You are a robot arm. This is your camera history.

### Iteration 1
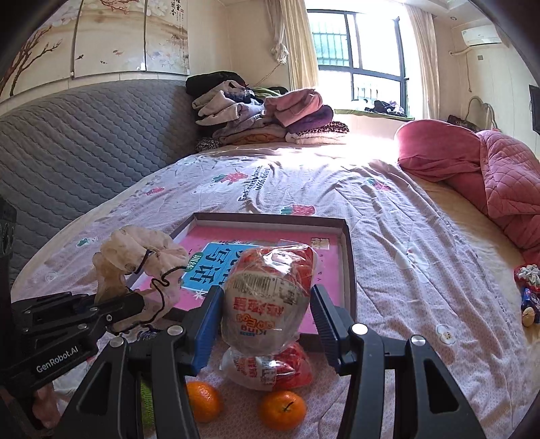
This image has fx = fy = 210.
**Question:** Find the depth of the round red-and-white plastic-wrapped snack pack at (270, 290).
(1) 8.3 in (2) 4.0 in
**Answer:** 2


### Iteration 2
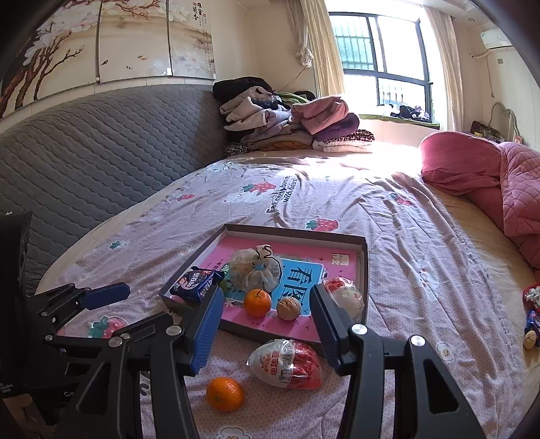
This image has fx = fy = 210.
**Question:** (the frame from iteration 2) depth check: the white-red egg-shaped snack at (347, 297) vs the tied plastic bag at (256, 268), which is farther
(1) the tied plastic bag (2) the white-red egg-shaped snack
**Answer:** 1

